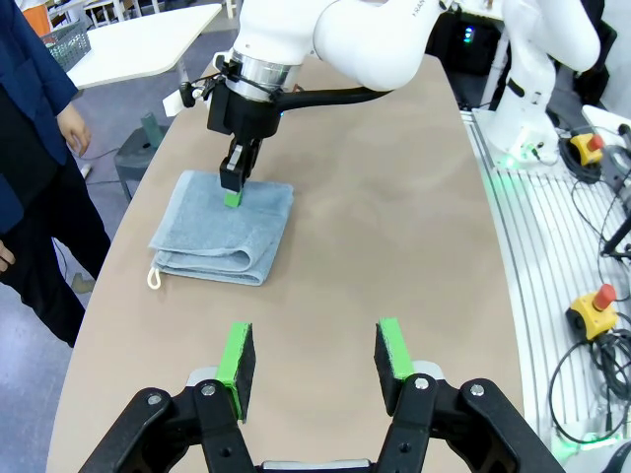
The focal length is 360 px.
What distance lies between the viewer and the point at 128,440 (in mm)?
72

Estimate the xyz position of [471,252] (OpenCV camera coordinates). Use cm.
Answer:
(22.8, 1.4, 48.4)

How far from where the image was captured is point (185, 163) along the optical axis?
0.61 m

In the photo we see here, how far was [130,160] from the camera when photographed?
132.0 cm

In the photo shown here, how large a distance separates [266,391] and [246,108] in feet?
1.09

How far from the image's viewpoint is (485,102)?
1.93 metres

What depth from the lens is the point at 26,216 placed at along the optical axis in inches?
24.68

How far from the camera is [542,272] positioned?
2.021 feet

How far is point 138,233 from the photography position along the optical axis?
52.2 cm

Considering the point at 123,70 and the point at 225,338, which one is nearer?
the point at 225,338

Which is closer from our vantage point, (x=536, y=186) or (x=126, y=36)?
(x=536, y=186)

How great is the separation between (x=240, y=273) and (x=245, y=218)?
0.307 ft

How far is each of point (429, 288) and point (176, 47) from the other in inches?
39.55

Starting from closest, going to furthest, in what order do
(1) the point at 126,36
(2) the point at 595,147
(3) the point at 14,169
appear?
(3) the point at 14,169
(2) the point at 595,147
(1) the point at 126,36

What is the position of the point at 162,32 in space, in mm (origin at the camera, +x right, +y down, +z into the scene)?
(-546, -758, 1046)

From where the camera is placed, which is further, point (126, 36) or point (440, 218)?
point (126, 36)

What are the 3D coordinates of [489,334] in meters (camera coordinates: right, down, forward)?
(0.225, 0.117, 0.411)

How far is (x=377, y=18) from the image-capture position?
0.999ft

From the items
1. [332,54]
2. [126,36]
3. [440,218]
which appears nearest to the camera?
[332,54]

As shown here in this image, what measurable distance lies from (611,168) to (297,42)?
956 millimetres

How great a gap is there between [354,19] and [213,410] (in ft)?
1.18

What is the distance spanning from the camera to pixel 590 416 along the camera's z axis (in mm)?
439

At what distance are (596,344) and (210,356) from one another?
64.5 cm
